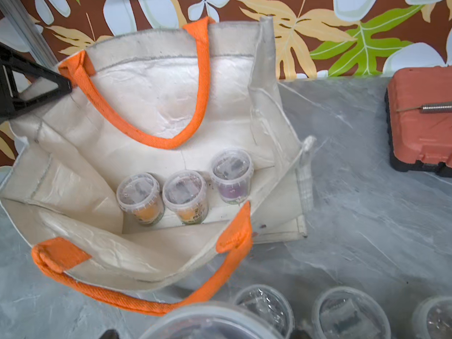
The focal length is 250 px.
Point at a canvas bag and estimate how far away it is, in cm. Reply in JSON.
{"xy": [185, 84], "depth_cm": 31.4}
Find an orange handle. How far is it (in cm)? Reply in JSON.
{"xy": [77, 68], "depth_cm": 29.3}
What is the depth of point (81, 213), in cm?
32.2
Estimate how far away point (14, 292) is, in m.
0.42
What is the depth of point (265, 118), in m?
0.22
